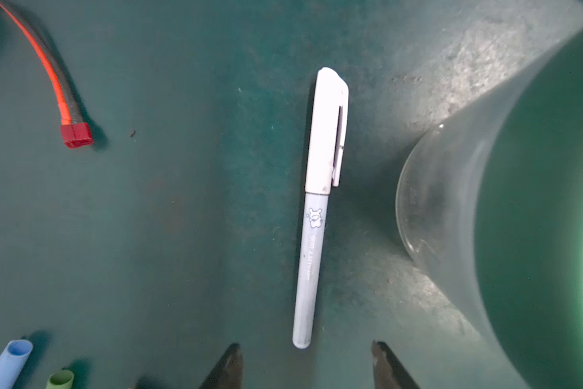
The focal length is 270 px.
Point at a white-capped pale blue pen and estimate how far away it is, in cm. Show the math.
Location: (330, 92)
Opposite edges: (306, 347), (334, 71)
Span in the image = sqrt((334 - 306)**2 + (347 - 71)**2) = 277 px
Real span ~ 13.7 cm
Depth = focal length * real span / span in the image = 270 * 13.7 / 277 = 13.4 cm
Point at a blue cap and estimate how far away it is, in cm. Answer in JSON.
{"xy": [14, 357], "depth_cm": 17.4}
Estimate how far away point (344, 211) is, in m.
0.147
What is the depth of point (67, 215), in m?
0.173
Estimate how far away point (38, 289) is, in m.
0.181
